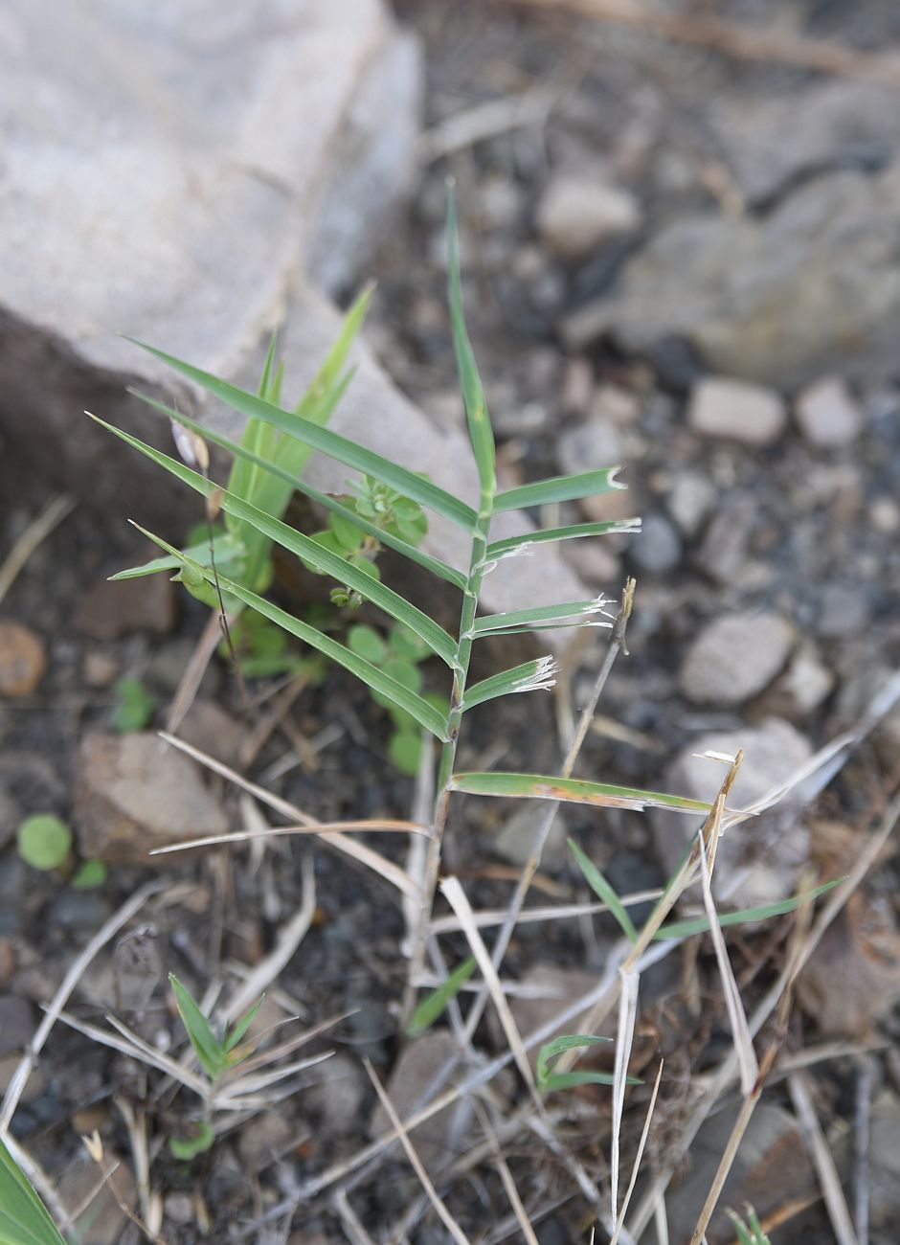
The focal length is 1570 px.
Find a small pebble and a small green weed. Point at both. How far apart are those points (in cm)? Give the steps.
Small pebble: pixel (736, 658), depth ≈ 37.5 cm
Small green weed: pixel (206, 1036), depth ≈ 28.8 cm
Difference in the image plane ≈ 13.2 cm
Depth difference = 37.5 - 28.8 = 8.7 cm
Total distance = sqrt(difference in the image plane^2 + depth difference^2) = sqrt(13.2^2 + 8.7^2) = 15.8 cm
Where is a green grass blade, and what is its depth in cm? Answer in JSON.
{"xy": [306, 551], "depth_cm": 26.7}
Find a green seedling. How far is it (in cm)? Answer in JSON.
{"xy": [393, 604], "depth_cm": 26.8}
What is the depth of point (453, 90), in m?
0.506
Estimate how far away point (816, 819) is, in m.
0.346
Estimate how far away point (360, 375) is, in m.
0.359
